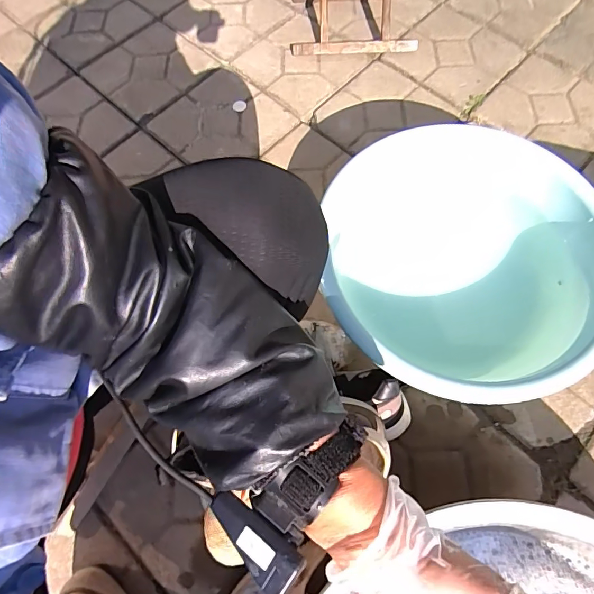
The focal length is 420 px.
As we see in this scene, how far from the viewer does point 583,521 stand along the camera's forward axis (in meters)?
0.485

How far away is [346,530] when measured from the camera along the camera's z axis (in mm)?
264

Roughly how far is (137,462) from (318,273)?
50.5 cm

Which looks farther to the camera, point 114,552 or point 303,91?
point 303,91

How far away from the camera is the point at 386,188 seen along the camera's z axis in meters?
0.725

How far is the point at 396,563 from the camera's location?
25.2 centimetres

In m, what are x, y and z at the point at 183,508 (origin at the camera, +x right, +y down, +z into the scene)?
(-0.168, 0.313, 0.644)

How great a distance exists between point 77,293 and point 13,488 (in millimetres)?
112

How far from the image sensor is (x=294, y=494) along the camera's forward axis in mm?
262

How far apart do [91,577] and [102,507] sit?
0.092m

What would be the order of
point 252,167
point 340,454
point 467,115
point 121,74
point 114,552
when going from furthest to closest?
point 121,74, point 467,115, point 114,552, point 252,167, point 340,454

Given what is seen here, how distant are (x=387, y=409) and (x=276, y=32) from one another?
946 millimetres

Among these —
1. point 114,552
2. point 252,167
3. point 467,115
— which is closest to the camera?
point 252,167

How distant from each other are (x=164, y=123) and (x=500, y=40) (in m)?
0.833

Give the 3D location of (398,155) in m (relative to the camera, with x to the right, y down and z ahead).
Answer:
(0.175, -0.245, 0.705)

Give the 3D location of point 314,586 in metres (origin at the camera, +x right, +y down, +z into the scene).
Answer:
(0.021, 0.344, 0.518)

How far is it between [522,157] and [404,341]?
36.6cm

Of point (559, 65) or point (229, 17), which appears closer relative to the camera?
point (559, 65)

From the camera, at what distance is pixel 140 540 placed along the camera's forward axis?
25.09 inches

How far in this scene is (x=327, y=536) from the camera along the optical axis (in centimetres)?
26.8

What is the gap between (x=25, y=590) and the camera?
0.340 metres

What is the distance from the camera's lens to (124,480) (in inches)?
26.11
